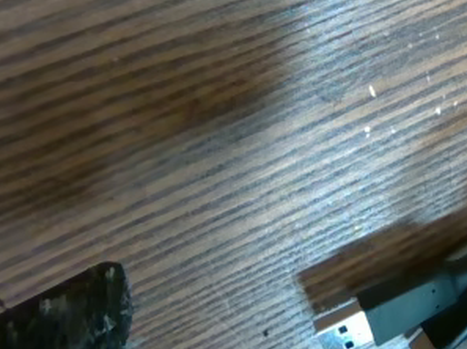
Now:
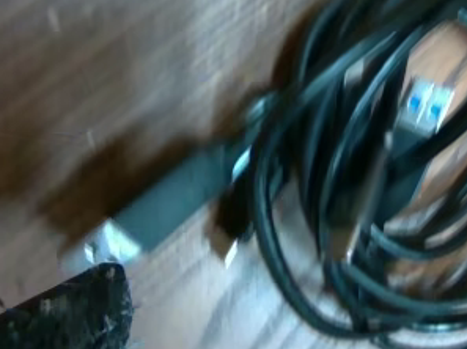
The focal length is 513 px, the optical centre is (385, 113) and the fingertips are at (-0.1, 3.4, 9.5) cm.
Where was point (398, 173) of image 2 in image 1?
out of view
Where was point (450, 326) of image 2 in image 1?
out of view
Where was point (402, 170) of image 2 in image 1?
out of view
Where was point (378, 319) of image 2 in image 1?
out of view
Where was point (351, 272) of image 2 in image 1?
out of view
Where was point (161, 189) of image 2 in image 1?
[407, 297]
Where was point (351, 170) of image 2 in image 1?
out of view
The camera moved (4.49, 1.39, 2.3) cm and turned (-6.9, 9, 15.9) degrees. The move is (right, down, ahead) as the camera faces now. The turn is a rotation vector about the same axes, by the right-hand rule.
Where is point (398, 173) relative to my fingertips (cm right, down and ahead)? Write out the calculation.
In image 1: out of view, so can't triangulate
Estimated depth ≈ 12.3 cm
Right of the camera = (x − centre x) × depth / focal length = (398 − 385) × 12.3 / 513 = 0.3 cm
Down from the camera = (y − centre y) × depth / focal length = (173 − 113) × 12.3 / 513 = 1.4 cm
From the fingertips = (right, down, depth) − fingertips = (0.3, 1.4, 12.3) − (-0.1, 3.4, 9.5) = (0.4, -2.0, 2.8) cm
Is that point where the fingertips would close? no
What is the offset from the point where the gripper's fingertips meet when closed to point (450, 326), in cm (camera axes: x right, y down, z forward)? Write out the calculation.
In image 1: out of view, so can't triangulate
Estimated depth ≈ 17.5 cm
Right of the camera = (x − centre x) × depth / focal length = (450 − 385) × 17.5 / 513 = 2.2 cm
Down from the camera = (y − centre y) × depth / focal length = (326 − 113) × 17.5 / 513 = 7.3 cm
From the fingertips = (right, down, depth) − fingertips = (2.2, 7.3, 17.5) − (-0.1, 3.4, 9.5) = (2.3, 3.9, 8.0) cm
Is that point where the fingertips would close? no
